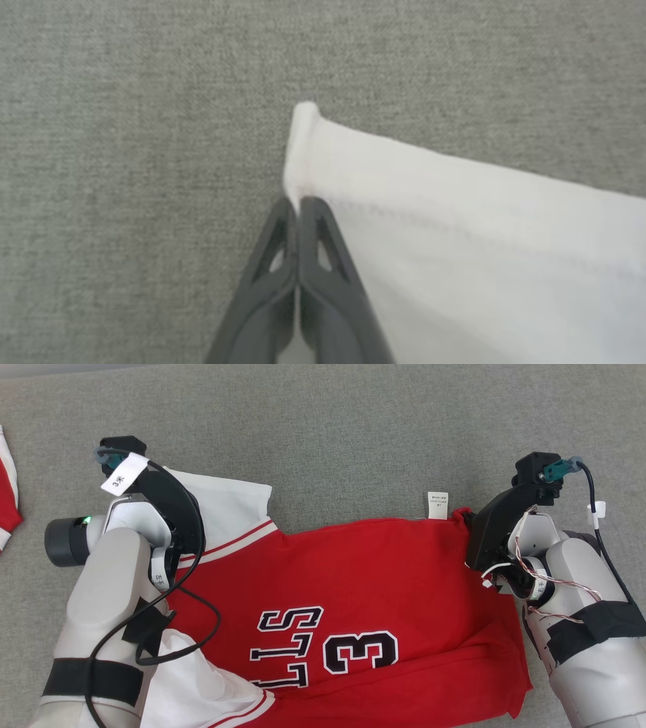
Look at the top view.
### What's the z-distance of the surface at (117, 276) from the camera? Tell me briefly.
The z-distance from the camera to the surface at (117, 276) is 8.8 cm.

### how far the white sleeve near (541, 291) from the surface at (21, 115)
Tell me briefly.
The distance from the white sleeve near (541, 291) to the surface at (21, 115) is 11.4 cm.

### How far is the white sleeve near (541, 291) from me, looking through this camera? Tell me briefly.
Measured from the camera, the white sleeve near (541, 291) is 9.3 cm away.

